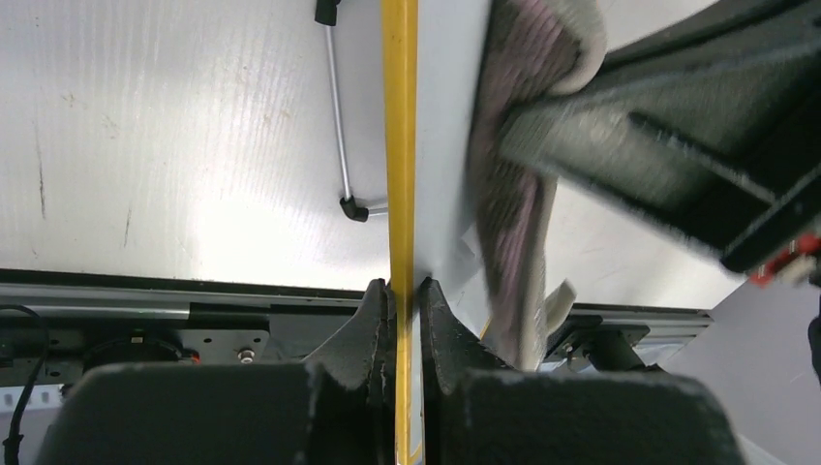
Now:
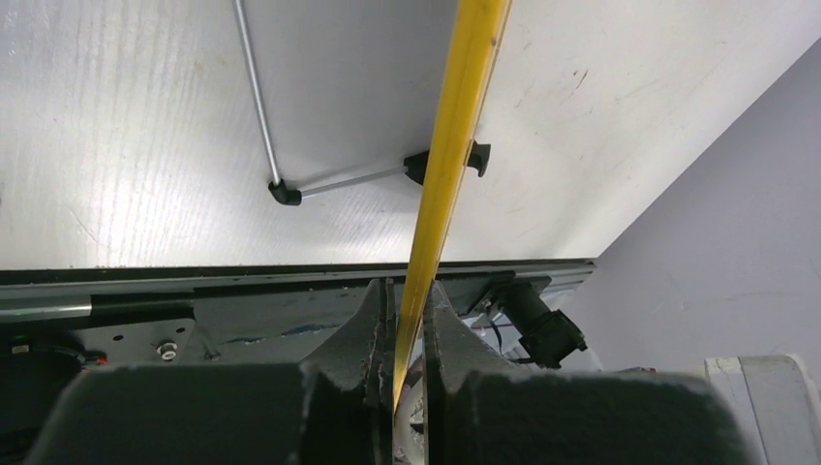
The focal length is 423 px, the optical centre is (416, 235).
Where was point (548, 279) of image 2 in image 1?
[645, 329]
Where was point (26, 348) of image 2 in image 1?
[140, 339]
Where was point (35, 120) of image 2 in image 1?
[151, 162]
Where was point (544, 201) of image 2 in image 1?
[629, 243]
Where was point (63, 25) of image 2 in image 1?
[170, 93]
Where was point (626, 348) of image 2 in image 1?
[752, 421]
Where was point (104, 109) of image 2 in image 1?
[197, 153]
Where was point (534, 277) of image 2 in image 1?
[627, 325]
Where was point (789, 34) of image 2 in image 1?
out of view
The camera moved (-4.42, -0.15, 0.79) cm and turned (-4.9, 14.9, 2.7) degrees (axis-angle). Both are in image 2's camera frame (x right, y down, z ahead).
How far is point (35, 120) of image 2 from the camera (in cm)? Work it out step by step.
Same point in image 1: (151, 162)
Lens distortion: small
Without the rotation = (151, 162) rotated by (4.9, -14.9, -2.7) degrees = (-51, 120)
Shift in x = -51 − 35 = -86 px
Pixels from centre = -51 − 416 = -467 px
Depth = (focal length × move right − pixels from centre × move ahead) / shift = (423 × (-4.42) − (-467) × 0.79) / (-86) = (-1869.66 − (-368.93)) / (-86) = -1500.73 / (-86) = 17.5 cm
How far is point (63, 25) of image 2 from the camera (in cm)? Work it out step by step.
Same point in image 1: (170, 93)
Lens distortion: small
Without the rotation = (170, 93) rotated by (4.9, -14.9, -2.7) degrees = (-33, 31)
Shift in x = -33 − 63 = -96 px
Pixels from centre = -33 − 416 = -449 px
Depth = (focal length × move right − pixels from centre × move ahead) / shift = (423 × (-4.42) − (-449) × 0.79) / (-96) = (-1869.66 − (-354.71)) / (-96) = -1514.95 / (-96) = 15.8 cm
